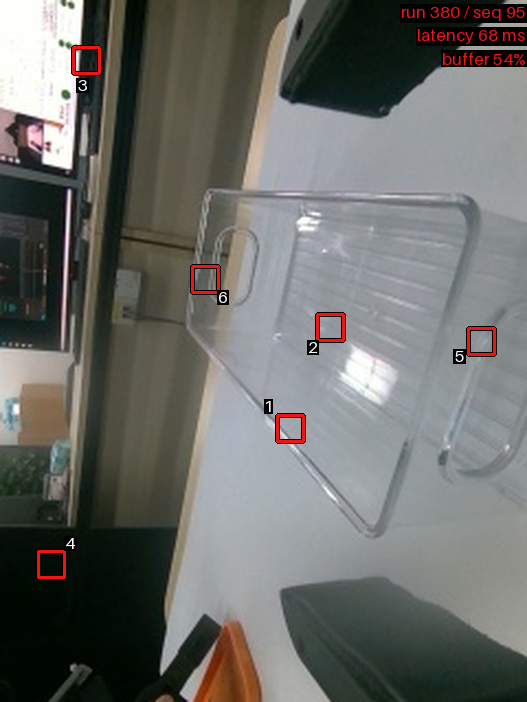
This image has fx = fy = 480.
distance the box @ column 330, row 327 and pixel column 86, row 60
1653 mm
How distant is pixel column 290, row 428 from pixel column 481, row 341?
98 mm
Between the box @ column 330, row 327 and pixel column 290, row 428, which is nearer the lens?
pixel column 290, row 428
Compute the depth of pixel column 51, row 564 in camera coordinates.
1319 mm
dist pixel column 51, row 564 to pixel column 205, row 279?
1304 mm
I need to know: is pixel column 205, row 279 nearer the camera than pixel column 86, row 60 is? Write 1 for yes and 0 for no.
1
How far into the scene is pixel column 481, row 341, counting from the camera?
127 mm
